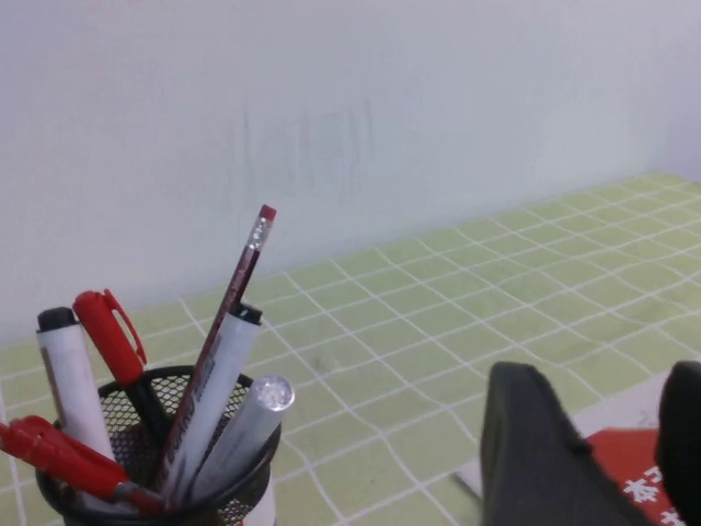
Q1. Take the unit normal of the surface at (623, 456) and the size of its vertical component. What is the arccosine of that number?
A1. Approx. 2°.

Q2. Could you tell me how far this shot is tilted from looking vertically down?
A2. Approx. 64°.

